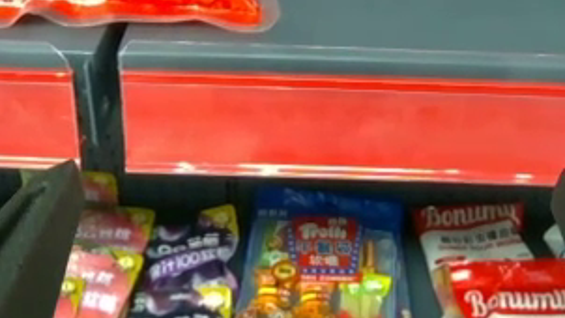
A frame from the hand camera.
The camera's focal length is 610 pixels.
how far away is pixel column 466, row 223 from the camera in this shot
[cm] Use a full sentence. Measured from the camera, pixel column 466, row 223 is 55.4 centimeters away.
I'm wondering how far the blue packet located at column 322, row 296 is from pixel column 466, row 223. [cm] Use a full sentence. The Euclidean distance from pixel column 466, row 223 to the blue packet located at column 322, row 296 measures 16.0 centimeters.
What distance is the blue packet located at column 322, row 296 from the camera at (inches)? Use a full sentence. The range from the camera to the blue packet located at column 322, row 296 is 19.1 inches.
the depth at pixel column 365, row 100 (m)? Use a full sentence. Pixel column 365, row 100 is at a depth of 0.242 meters.
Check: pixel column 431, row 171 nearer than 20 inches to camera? Yes.
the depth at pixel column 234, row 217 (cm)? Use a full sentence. Pixel column 234, row 217 appears at a camera distance of 55.4 centimeters.
